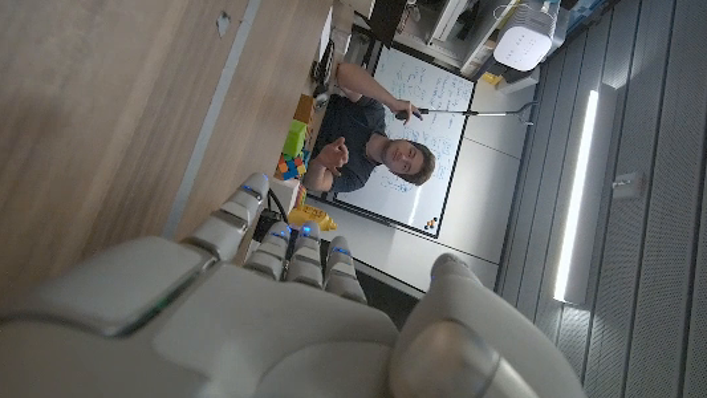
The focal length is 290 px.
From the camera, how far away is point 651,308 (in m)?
1.24

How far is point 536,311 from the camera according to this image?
184.1 centimetres

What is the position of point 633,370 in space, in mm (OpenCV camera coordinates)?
(1238, 703, 1224)

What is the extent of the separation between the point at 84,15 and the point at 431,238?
6.960ft

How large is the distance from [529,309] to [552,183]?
2.835 ft

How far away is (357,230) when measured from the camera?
7.295 feet

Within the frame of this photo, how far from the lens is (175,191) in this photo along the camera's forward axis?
0.761 feet

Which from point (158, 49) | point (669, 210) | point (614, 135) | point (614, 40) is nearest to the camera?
point (158, 49)

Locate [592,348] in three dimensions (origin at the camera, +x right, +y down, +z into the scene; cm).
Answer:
(121.7, 70.4, 142.3)

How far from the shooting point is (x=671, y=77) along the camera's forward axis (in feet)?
5.08

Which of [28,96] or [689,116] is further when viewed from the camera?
[689,116]

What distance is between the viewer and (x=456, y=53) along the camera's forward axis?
2505 mm

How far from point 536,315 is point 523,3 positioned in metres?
1.87

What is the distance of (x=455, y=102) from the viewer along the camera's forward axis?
7.827 ft

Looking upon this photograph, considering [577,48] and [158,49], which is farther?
[577,48]

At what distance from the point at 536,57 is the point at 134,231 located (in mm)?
2513

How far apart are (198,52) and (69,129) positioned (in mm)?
103

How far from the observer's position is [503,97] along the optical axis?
2.62m

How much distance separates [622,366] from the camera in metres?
1.27

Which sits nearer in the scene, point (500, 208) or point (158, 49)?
point (158, 49)

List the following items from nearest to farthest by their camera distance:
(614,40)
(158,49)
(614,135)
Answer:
(158,49), (614,135), (614,40)

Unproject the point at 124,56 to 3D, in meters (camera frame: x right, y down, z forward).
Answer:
(-0.114, -0.065, 0.153)

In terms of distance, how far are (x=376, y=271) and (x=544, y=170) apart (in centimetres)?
209.2
